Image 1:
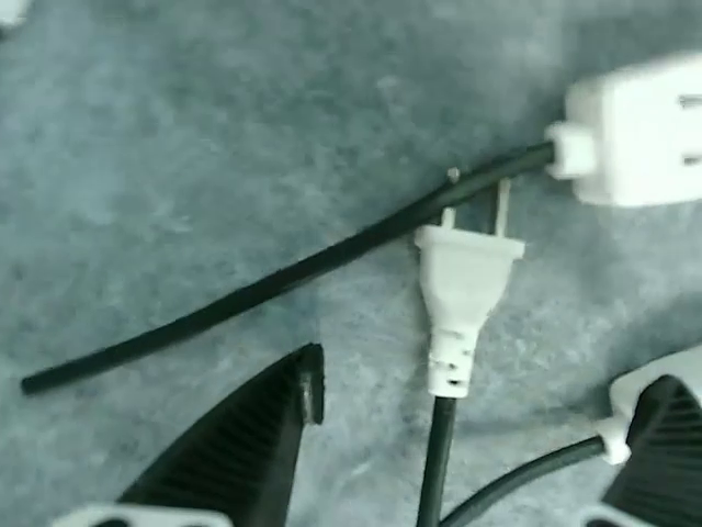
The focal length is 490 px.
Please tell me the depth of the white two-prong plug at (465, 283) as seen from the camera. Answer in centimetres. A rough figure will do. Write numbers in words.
Twelve centimetres

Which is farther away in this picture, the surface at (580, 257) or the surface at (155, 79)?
The surface at (580, 257)

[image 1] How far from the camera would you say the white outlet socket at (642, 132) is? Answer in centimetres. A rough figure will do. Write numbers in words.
Ten centimetres

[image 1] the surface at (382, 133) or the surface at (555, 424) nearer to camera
The surface at (382, 133)

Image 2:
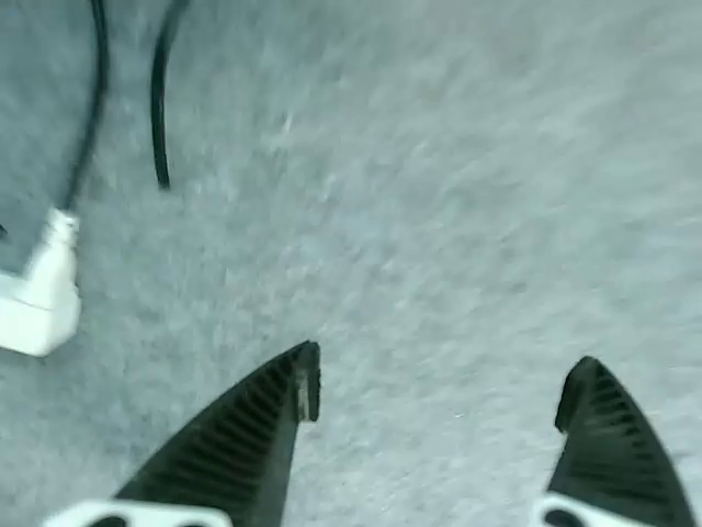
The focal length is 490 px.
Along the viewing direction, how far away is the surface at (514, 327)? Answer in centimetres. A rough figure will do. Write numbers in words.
Twenty-four centimetres

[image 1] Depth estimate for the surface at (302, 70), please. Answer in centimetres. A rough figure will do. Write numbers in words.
Eleven centimetres

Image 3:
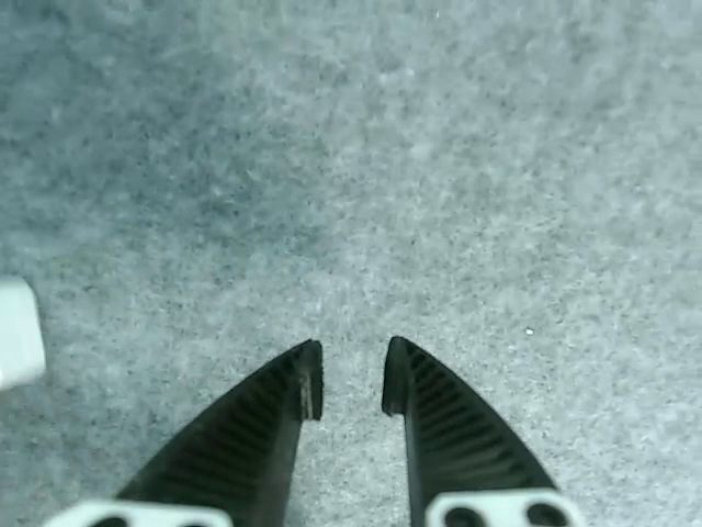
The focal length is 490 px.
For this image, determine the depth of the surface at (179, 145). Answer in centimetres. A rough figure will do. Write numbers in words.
Fourteen centimetres

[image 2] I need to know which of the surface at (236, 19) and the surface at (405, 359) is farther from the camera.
The surface at (405, 359)

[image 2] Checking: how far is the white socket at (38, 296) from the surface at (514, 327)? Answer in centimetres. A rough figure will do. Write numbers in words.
Twenty-one centimetres

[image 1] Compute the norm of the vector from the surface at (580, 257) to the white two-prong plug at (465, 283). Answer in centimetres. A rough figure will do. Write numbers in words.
Four centimetres

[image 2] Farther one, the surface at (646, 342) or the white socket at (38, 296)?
The surface at (646, 342)

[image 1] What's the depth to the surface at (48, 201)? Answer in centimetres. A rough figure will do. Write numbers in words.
Eleven centimetres

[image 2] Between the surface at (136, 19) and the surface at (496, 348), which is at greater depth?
The surface at (496, 348)

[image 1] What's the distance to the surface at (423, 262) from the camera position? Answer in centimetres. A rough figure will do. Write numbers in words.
Twelve centimetres

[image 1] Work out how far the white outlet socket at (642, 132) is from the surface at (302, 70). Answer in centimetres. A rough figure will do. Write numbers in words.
Seven centimetres

